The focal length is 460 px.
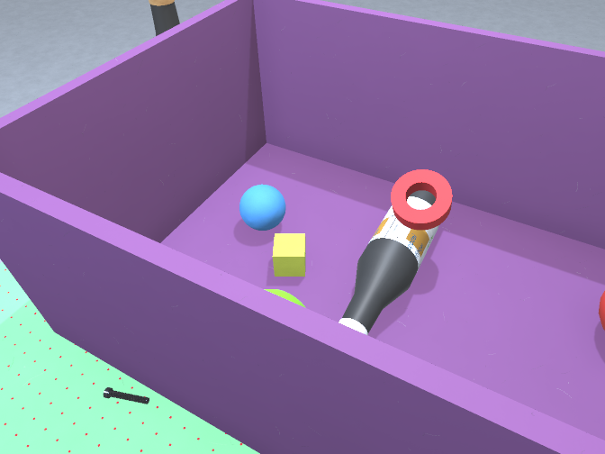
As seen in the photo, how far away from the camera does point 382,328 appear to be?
0.466 m

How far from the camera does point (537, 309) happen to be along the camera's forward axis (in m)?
0.477

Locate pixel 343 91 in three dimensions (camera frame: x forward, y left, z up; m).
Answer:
(0.578, -0.052, 0.172)

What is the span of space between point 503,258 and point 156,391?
40.1cm

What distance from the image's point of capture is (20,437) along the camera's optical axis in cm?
40.2

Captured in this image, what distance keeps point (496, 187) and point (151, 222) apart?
41.6 centimetres

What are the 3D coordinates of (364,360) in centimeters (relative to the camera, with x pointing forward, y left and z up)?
(20.3, -2.8, -6.0)

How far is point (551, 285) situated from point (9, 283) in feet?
1.994

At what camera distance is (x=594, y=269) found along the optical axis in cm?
51.3

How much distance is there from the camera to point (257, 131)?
0.671 meters

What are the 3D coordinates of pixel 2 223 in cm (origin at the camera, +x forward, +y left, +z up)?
(33.2, 21.5, 0.2)

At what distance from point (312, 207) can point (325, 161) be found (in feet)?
0.334

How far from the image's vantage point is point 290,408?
284 millimetres

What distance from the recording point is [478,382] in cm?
42.1

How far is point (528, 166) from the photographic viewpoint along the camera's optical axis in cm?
51.7

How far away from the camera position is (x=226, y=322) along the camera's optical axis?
24.9cm
